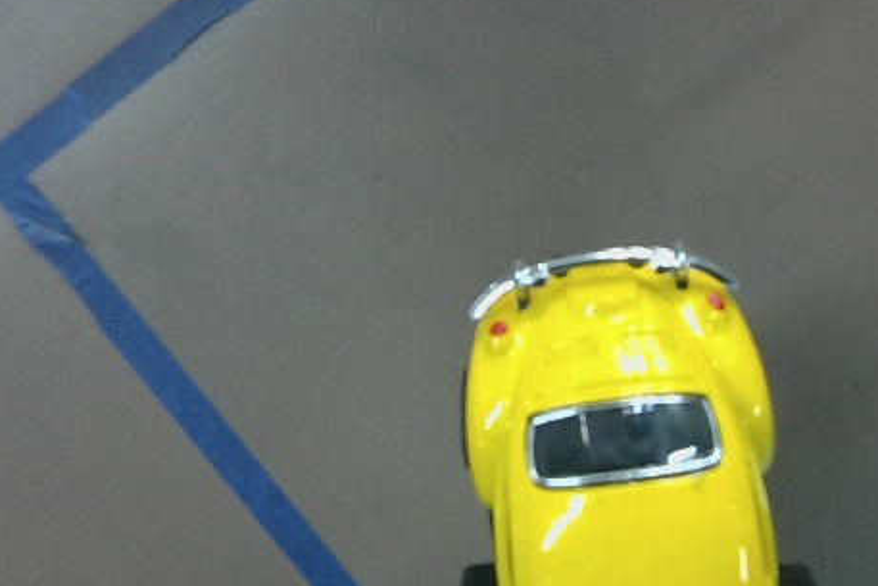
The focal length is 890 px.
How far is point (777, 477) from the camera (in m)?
0.231
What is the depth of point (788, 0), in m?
0.211
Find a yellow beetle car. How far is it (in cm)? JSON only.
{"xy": [619, 400], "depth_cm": 12.7}
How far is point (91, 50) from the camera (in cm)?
20.9
